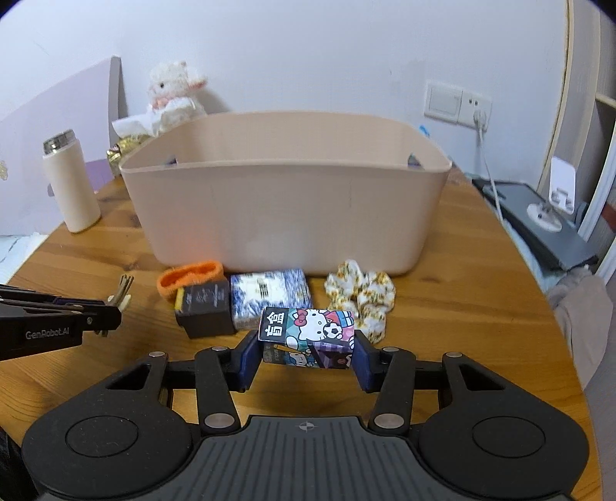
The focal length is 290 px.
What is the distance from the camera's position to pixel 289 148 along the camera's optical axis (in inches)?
14.46

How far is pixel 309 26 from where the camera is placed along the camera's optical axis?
1.504ft

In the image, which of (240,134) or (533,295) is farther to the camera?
(240,134)

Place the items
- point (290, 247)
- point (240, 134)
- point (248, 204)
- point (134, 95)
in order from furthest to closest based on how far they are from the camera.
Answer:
point (134, 95), point (240, 134), point (290, 247), point (248, 204)

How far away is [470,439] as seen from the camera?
0.150ft

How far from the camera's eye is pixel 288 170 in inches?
7.31

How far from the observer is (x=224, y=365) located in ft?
0.31

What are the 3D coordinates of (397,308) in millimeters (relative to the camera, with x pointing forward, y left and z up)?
(245, -78, -35)

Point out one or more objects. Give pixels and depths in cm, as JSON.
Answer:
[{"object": "blue-and-white patterned packet", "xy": [270, 299], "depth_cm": 22.2}, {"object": "white floral fabric scrunchie", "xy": [362, 297], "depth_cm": 22.4}, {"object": "small cartoon-cat printed box", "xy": [306, 337], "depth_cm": 12.9}, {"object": "large beige plastic tub", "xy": [285, 200], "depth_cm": 20.4}, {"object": "white stand", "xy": [547, 220], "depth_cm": 45.9}, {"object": "orange knitted wristband", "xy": [191, 276], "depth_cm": 22.3}]

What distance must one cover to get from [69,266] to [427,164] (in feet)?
1.47

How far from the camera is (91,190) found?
0.33 metres

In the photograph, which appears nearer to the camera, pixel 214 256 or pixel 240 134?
pixel 214 256

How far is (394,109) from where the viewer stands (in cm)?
56.9

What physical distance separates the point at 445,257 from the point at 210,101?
2.091ft

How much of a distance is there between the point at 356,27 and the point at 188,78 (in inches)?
15.04

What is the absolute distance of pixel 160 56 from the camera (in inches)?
19.79

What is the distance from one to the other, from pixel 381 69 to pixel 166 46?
52.8 centimetres

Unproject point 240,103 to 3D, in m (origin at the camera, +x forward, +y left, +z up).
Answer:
(0.595, 0.165, 0.398)
